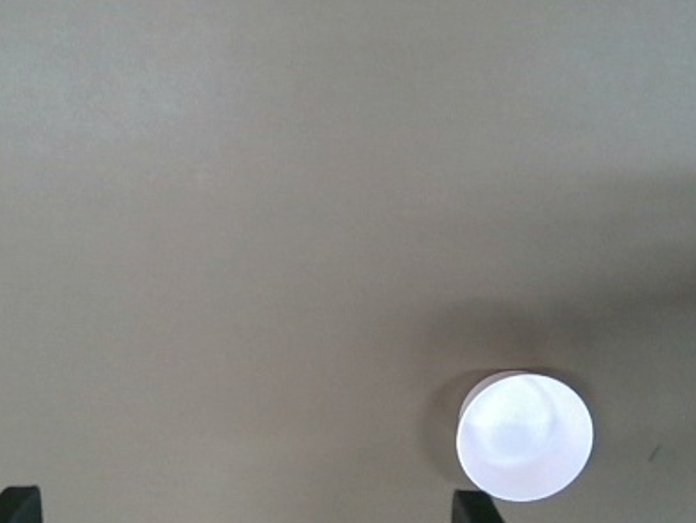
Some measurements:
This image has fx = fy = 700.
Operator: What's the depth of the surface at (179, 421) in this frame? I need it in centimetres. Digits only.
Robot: 64.5
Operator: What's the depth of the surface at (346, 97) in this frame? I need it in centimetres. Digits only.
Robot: 60.5
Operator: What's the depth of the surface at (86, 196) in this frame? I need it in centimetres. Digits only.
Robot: 60.5
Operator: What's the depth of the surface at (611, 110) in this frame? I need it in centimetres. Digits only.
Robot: 62.0
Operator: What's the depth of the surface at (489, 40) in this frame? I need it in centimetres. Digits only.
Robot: 60.4
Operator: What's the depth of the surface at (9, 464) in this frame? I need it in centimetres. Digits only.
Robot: 64.3
